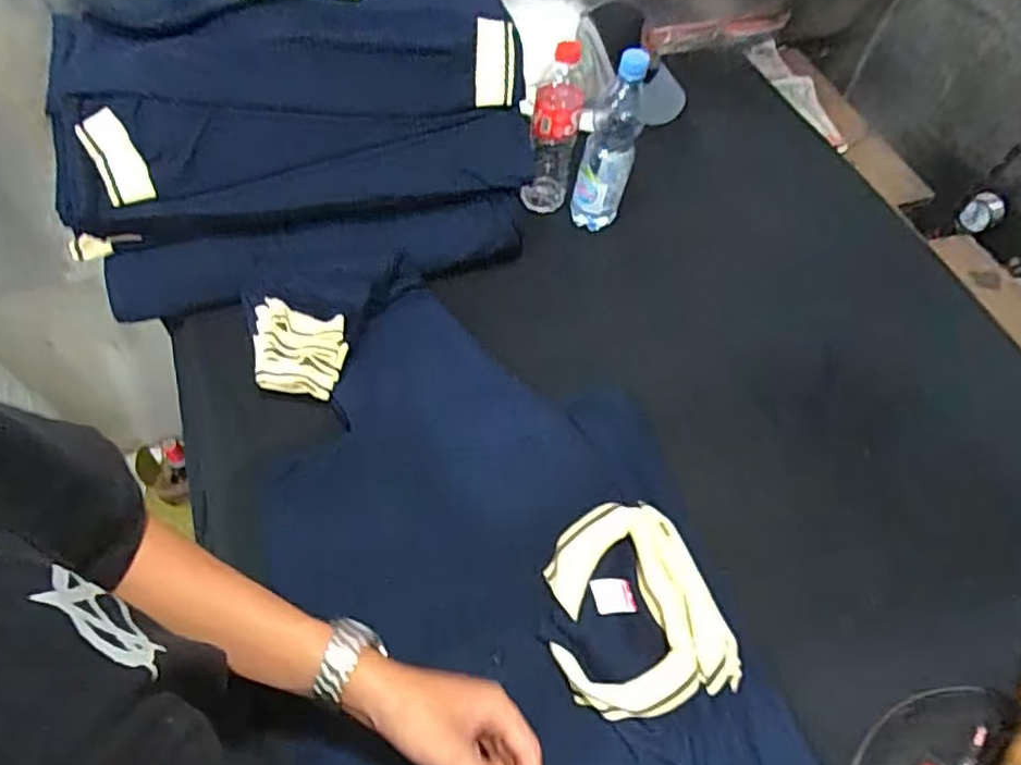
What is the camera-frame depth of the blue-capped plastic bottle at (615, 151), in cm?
96.4
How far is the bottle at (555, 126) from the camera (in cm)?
98.8
